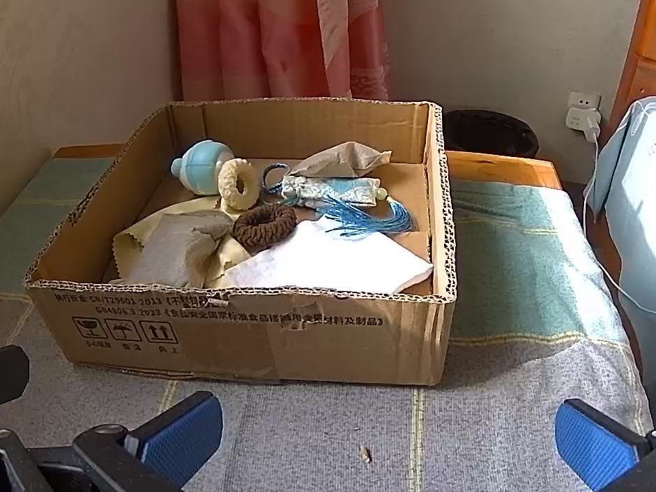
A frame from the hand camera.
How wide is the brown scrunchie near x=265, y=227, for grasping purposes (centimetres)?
4.7 centimetres.
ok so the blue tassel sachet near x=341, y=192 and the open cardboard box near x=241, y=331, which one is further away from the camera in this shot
The blue tassel sachet.
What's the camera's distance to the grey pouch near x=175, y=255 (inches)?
12.7 inches.
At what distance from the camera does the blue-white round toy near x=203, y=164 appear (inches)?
15.3 inches.
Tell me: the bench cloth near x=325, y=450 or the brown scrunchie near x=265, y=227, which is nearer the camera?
The bench cloth.
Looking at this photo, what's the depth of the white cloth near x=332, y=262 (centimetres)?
34.9 centimetres.
